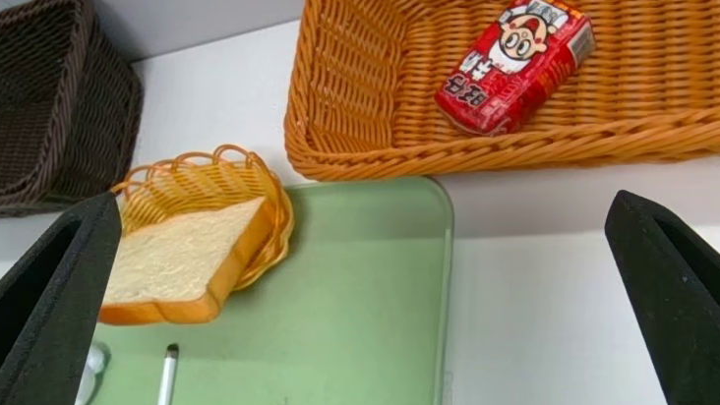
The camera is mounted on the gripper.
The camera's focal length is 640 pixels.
Estimate the camera's range to the red drink carton at <514, 62>. Tell me briefly.
It's roughly 392 mm from the lens.
If I drew a straight line from point <711, 338> to the red drink carton at <514, 62>, how long would it be? Tell me briefly.
323 mm or so.
Let me check the distance from point <224, 367> to point <76, 122>. Tell me briefly.
approx 229 mm
Distance of point <151, 10> from camera < 400 mm? True or false?
false
Guess how far point <224, 367> is from the lens. Tell me briefly.
It's roughly 443 mm from the lens.
